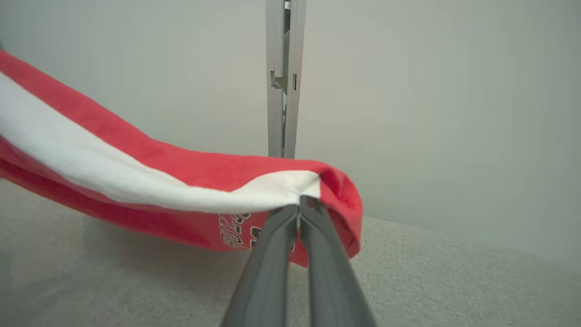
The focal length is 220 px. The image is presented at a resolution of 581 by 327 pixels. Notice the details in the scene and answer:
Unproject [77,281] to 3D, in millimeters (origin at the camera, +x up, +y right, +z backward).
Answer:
(-114, -204, -204)

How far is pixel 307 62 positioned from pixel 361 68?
4.55 inches

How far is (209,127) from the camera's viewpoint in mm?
646

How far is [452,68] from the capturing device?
0.422 metres

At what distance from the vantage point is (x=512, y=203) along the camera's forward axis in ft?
1.672

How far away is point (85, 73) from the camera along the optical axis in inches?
26.70

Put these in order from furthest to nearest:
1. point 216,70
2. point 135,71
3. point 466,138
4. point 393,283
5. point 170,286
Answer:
1. point 135,71
2. point 216,70
3. point 466,138
4. point 393,283
5. point 170,286

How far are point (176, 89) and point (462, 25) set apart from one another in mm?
665

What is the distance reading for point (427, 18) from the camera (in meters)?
0.397

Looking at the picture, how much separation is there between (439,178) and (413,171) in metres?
0.060

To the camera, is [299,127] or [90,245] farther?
[299,127]

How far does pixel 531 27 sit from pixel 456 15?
5.06 inches

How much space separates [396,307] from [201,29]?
0.627 m

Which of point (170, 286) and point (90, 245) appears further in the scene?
point (90, 245)

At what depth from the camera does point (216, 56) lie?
53.9 centimetres

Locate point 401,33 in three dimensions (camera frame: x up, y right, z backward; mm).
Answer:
(246, 212, -419)

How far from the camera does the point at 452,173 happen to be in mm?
517

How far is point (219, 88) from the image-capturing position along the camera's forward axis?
579mm

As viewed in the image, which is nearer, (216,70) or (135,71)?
(216,70)

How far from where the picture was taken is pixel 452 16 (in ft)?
1.264

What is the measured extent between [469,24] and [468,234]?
0.498 m

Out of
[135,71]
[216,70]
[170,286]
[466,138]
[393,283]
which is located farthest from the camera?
[135,71]

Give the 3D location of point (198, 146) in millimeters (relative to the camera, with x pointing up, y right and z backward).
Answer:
(51, -280, -684)
